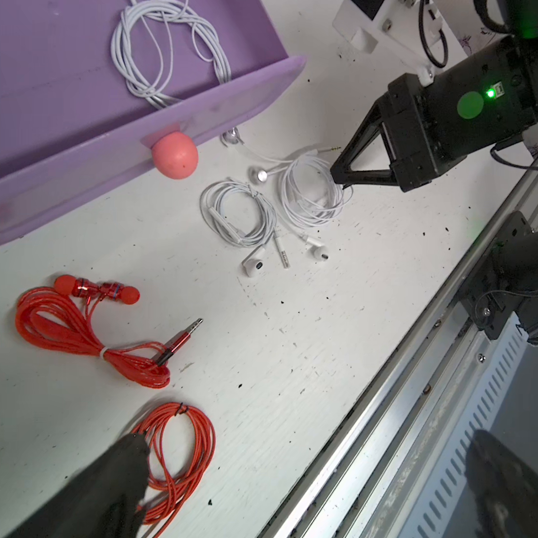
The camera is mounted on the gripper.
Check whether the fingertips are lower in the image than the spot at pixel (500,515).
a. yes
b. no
b.

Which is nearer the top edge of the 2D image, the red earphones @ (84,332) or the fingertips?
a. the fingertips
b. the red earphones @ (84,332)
b.

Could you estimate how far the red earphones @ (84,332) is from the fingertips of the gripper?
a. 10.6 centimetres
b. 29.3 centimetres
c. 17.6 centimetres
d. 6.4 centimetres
c.

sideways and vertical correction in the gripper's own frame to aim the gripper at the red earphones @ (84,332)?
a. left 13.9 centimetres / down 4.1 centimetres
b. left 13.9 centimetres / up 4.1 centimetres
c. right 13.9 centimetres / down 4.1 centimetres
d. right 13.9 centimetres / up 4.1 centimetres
a.

